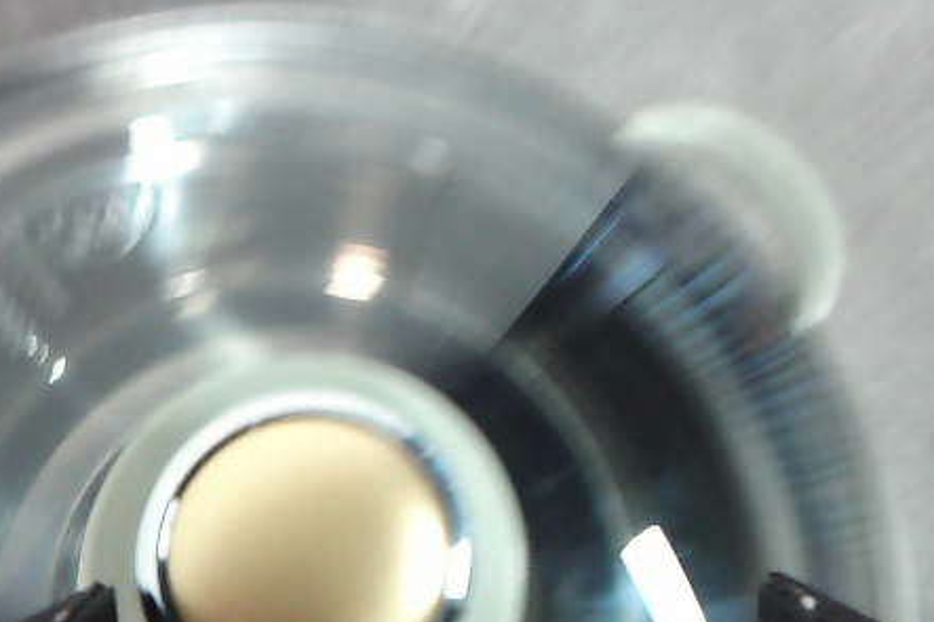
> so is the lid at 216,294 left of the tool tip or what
Yep
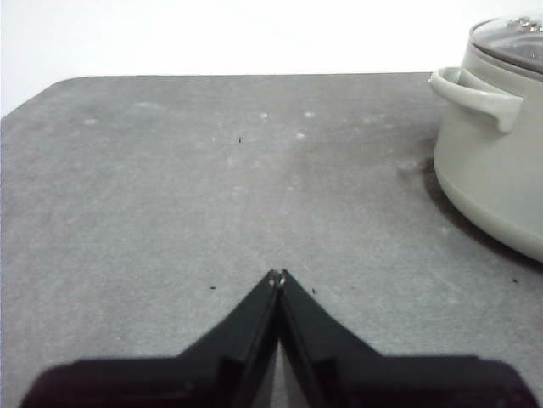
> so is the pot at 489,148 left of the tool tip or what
Nope
